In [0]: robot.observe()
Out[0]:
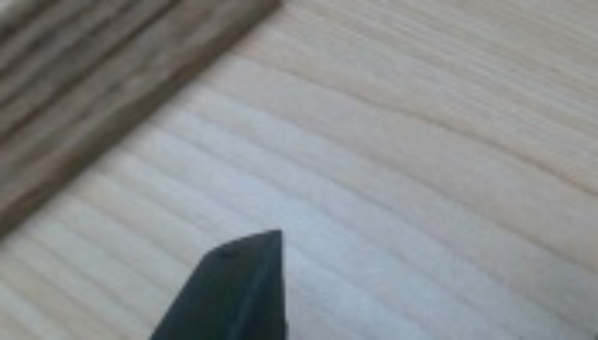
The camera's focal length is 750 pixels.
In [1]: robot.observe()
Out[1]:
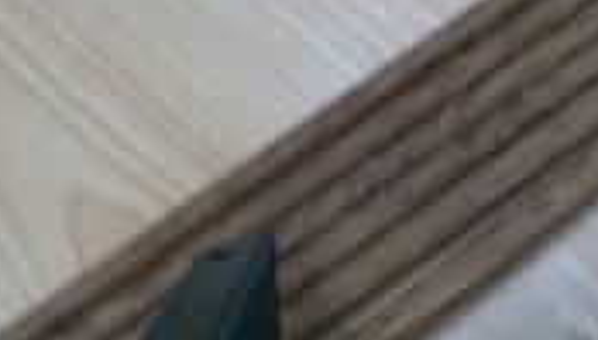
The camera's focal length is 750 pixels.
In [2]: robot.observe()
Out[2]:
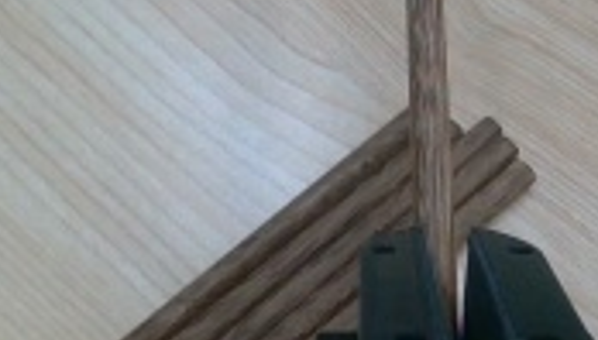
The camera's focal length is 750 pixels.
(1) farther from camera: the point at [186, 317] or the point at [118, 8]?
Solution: the point at [118, 8]
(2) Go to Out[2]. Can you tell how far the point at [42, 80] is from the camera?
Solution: 20.1 centimetres
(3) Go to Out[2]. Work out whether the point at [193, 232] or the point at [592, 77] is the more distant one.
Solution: the point at [592, 77]
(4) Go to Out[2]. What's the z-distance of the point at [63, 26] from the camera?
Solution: 21.2 centimetres
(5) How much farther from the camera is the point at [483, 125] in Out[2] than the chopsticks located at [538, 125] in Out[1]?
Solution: 6.7 centimetres
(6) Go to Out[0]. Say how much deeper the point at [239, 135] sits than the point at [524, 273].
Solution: 2.5 centimetres
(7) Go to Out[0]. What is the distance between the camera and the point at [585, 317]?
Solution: 11.7 centimetres
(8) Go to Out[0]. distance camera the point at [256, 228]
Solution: 13.4 centimetres
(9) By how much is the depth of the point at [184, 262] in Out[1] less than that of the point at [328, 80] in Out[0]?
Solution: 3.7 centimetres
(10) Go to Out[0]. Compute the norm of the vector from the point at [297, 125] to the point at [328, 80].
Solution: 1.3 centimetres
